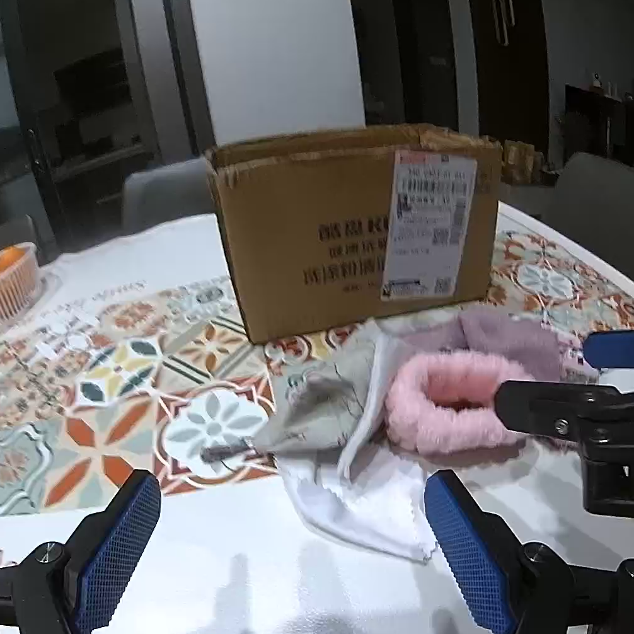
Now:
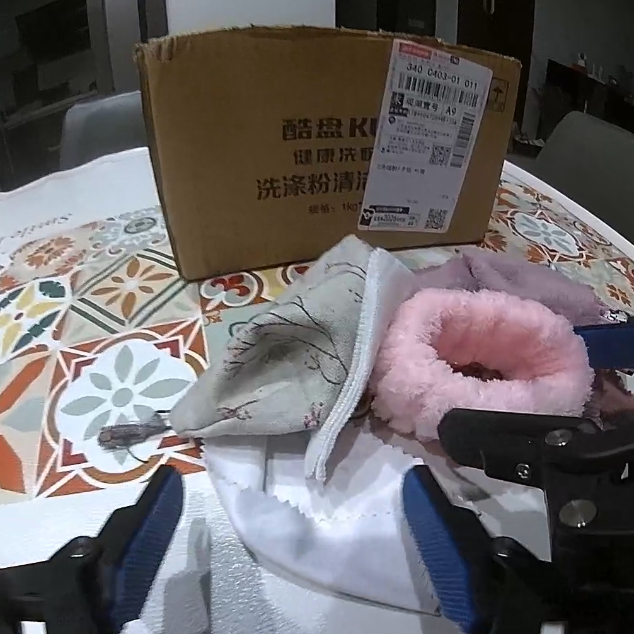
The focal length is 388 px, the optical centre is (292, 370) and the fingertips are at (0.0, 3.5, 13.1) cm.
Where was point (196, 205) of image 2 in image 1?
[260, 290]
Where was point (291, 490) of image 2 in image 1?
[332, 485]
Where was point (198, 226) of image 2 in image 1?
[262, 305]
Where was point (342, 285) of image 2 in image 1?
[361, 356]
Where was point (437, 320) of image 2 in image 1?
[424, 375]
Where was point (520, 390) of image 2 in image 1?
[482, 416]
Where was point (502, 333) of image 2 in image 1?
[471, 380]
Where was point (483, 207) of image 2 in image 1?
[482, 270]
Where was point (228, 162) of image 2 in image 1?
[282, 260]
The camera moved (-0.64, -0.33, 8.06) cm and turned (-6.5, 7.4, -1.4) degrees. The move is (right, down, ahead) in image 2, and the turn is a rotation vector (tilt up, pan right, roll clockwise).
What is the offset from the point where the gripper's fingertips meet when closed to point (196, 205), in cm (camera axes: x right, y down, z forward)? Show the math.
Match in image 1: (260, 290)
Lens distortion: too large to triangulate
Depth ≈ 19.3 cm
Right of the camera ≈ -5.2 cm
Down from the camera ≈ -9.0 cm
Offset = (right, down, depth) - fingertips = (-5.2, -9.0, 19.3) - (0.0, 3.5, 13.1) = (-5.2, -12.5, 6.2) cm
Between the fingers? no
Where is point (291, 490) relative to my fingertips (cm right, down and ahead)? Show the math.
Match in image 1: (332, 485)
Lens distortion: small
With the camera's turn undone = (332, 485) rotated by (6.5, -7.4, 1.4) degrees = (279, 438)
Parallax in y = 438 - 490 = -52 px
Pixels from centre = 438 - 370 = 68 px
Depth = (focal length × move down - pixels from centre × move ahead) / parallax = (388 × (-0.33) - 68 × 8.06) / (-52) = (-128.04 - 548.08) / (-52) = -676.12 / (-52) = 13.0 cm
Right of the camera ≈ 0.0 cm
Down from the camera ≈ 4.2 cm
Offset = (right, down, depth) - fingertips = (0.0, 4.2, 13.0) - (0.0, 3.5, 13.1) = (0.0, 0.7, -0.1) cm
Between the fingers? yes
